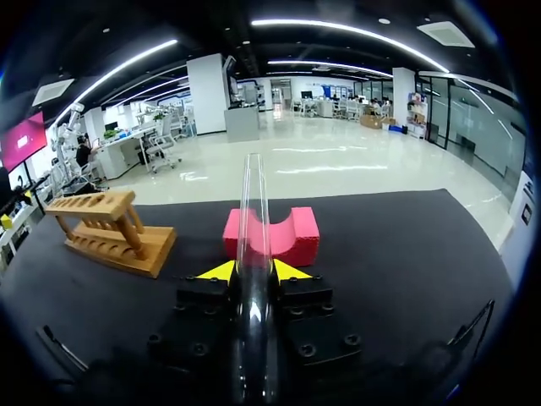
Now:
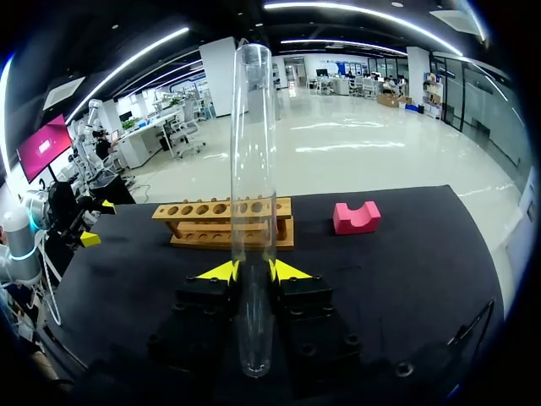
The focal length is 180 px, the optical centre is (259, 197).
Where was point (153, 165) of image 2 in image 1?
[129, 178]
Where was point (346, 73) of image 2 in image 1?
[331, 96]
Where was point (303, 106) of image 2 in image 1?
[286, 128]
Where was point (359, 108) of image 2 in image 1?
[342, 130]
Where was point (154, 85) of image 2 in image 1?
[142, 97]
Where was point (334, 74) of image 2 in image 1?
[318, 96]
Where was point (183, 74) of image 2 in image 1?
[171, 89]
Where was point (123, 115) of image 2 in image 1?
[109, 125]
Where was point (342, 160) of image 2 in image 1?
[319, 181]
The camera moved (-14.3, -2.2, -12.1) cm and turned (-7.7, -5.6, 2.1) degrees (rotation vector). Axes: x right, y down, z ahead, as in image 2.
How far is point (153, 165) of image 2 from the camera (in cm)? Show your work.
In image 1: (129, 178)
Lens distortion: too large to triangulate
Depth by eye: about 286.3 cm
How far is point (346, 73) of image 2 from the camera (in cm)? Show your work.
In image 1: (331, 96)
Lens distortion: too large to triangulate
Depth by eye: about 478.4 cm
